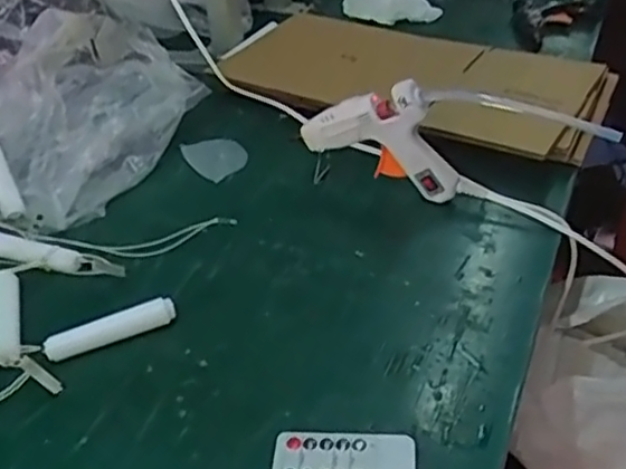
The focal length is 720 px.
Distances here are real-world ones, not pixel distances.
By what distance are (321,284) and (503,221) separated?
18.3 centimetres

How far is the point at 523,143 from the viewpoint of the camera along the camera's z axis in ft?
2.10

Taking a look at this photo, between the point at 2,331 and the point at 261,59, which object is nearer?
the point at 2,331

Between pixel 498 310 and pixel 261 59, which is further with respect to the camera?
pixel 261 59

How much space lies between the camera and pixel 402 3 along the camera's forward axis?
103.6cm

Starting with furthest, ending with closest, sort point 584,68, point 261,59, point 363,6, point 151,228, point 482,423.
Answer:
point 363,6, point 261,59, point 584,68, point 151,228, point 482,423

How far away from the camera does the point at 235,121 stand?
0.79 metres

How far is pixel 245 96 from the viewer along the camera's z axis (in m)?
0.76

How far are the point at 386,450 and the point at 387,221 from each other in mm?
243

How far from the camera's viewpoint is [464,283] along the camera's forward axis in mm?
559

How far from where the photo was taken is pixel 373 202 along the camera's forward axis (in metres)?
0.64

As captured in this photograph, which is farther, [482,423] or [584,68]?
[584,68]

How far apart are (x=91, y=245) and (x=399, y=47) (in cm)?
45.3

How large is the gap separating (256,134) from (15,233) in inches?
10.14

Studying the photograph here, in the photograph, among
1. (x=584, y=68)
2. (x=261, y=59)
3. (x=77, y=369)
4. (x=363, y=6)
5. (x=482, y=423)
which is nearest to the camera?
(x=482, y=423)

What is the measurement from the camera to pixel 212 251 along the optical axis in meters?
0.61

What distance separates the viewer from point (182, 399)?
48.2 cm

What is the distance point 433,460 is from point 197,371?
0.17 m

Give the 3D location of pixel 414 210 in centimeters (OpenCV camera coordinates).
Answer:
(9.0, -2.1, 63.6)

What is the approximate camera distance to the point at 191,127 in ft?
2.57

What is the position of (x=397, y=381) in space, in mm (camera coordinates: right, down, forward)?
(57, 99, 481)

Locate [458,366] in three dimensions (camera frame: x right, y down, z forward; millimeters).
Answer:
(100, 91, 489)

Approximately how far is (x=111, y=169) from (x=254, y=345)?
0.29 metres
